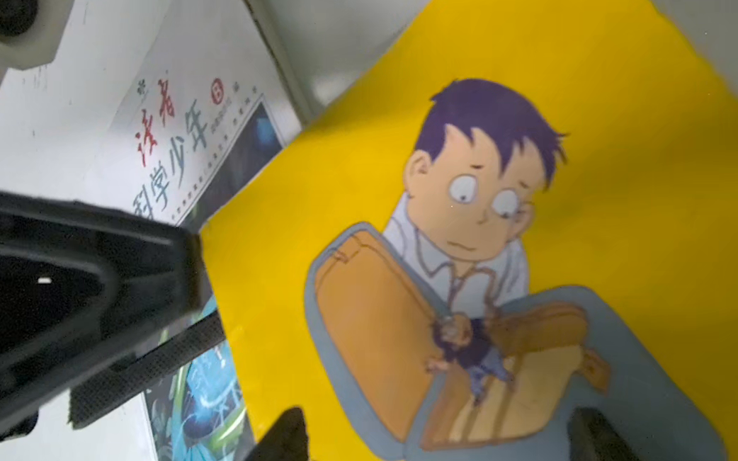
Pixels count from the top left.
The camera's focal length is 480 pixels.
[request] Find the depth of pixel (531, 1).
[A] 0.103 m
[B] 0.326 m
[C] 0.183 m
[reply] A
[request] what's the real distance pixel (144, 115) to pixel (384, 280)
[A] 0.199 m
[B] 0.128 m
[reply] A
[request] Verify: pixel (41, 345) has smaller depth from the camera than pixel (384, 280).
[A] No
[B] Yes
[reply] B
